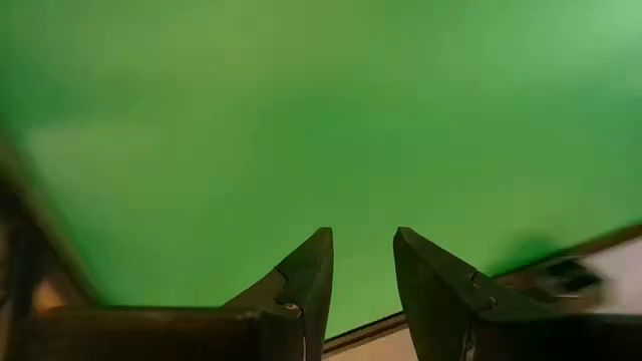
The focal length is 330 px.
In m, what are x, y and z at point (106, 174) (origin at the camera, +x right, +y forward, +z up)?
(-0.190, 0.281, 0.008)

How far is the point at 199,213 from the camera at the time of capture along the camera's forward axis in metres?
0.30

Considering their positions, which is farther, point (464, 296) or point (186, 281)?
point (186, 281)

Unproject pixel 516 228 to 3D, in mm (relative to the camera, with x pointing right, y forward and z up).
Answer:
(200, 335, -46)

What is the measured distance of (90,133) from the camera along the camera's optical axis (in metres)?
0.27

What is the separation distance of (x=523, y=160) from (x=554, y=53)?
0.321 ft

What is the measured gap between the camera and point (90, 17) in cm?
24.4

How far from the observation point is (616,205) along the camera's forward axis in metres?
0.34

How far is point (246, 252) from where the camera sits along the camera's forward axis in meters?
0.32

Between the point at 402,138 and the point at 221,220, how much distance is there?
0.18m

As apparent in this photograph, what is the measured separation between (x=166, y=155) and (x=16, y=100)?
0.390ft

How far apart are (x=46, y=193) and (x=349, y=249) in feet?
0.91

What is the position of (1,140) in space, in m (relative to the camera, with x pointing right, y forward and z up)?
(-0.260, 0.260, 0.035)

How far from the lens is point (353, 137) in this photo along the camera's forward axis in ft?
0.95

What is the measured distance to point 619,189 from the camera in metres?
0.33

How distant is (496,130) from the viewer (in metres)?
0.30

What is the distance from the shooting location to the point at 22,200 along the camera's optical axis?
27.0 centimetres

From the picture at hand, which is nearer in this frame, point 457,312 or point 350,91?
point 457,312

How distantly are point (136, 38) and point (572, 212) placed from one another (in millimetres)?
438

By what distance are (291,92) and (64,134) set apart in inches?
7.57

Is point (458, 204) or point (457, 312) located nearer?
point (457, 312)
